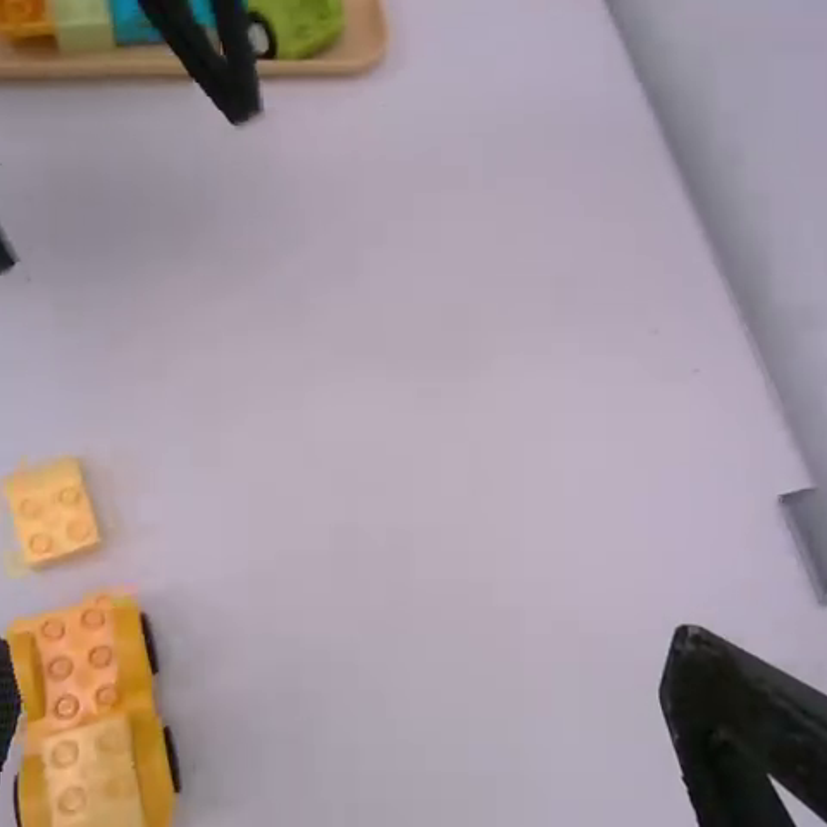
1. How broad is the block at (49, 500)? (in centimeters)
3.3 centimeters
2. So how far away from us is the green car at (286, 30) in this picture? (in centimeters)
40.4 centimeters
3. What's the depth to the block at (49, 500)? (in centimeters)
30.4 centimeters
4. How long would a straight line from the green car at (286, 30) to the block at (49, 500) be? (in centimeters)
30.6 centimeters
